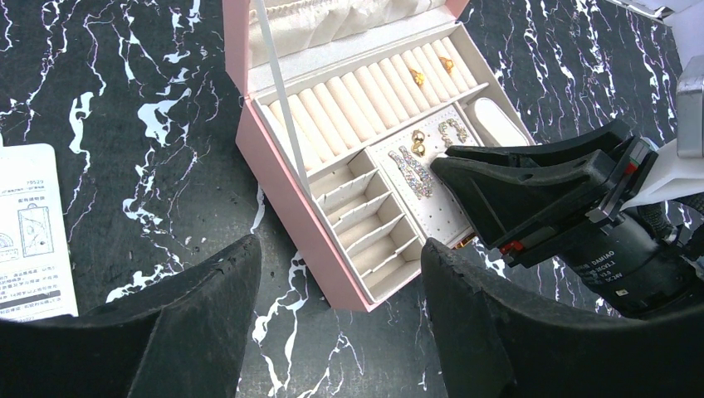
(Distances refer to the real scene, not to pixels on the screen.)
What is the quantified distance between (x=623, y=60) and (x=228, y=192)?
672 mm

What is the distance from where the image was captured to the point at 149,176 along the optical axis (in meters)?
0.286

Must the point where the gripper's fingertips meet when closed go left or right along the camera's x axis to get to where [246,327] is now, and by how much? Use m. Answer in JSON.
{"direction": "left", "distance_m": 0.033}

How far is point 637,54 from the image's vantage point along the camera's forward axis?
613 millimetres

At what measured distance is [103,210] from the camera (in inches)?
10.59

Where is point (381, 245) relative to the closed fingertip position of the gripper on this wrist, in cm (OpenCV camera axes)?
(3.1, 1.6, 13.8)

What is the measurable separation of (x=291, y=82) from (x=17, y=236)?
0.215 m

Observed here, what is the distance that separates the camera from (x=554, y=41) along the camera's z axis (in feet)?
1.750

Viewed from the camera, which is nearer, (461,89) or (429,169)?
(429,169)

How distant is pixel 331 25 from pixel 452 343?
0.233 metres

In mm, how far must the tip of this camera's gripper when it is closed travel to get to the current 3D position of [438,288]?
46

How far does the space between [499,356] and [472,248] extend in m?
0.331

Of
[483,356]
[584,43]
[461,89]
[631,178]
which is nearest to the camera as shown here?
[483,356]

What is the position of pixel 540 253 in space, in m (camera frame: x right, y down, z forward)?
(0.126, 0.033, 0.231)

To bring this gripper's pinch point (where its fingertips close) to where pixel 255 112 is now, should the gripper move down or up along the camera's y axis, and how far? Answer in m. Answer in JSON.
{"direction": "up", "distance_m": 0.080}

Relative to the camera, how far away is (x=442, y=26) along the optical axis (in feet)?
1.104

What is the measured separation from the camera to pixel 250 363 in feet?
0.925

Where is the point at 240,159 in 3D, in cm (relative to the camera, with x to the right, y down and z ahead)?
(-9.3, -3.8, 31.7)

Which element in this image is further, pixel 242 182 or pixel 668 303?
pixel 242 182

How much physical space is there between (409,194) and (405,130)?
57 mm

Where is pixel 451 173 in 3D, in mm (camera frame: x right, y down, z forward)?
(81, -22, 275)

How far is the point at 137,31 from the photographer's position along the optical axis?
309 millimetres

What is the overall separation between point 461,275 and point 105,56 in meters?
0.334

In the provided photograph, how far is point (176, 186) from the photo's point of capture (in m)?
0.292

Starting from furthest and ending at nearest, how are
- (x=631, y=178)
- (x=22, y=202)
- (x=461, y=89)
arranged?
(x=461, y=89), (x=22, y=202), (x=631, y=178)

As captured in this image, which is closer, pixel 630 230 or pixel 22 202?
pixel 630 230

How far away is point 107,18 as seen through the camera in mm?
302
